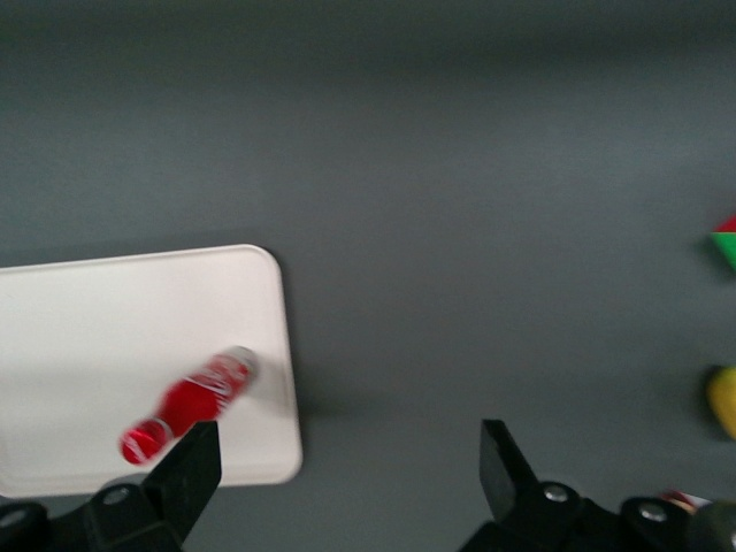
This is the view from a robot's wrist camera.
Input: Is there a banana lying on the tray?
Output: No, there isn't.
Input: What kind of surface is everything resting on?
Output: A plain, dark grey surface.
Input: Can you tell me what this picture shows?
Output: A red bottle lies on a white tray on a dark grey surface, with black gripper fingers at the bottom and a few colourful objects partly visible at the right edge.
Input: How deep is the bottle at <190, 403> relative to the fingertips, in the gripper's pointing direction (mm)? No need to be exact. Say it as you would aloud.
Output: Two hundred five millimetres.
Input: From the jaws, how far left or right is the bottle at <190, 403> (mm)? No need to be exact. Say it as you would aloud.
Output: Left: one hundred forty-five millimetres.
